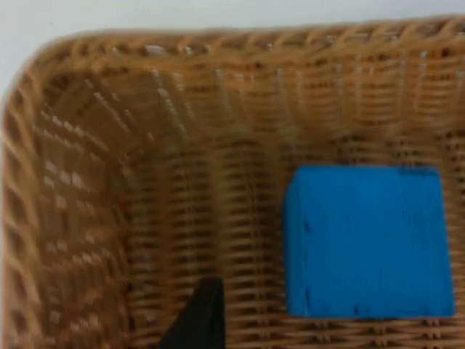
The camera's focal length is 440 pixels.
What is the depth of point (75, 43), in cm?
17.5
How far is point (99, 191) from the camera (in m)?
0.200
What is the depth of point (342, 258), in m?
0.143
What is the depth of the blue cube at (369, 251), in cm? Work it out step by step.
Physical size ≈ 4.9 cm
Opposite edges: (369, 167), (369, 318)
Apparent size = 318 - 167 = 151 px
Depth = focal length * physical size / apparent size = 440 * 4.9 / 151 = 14.3 cm
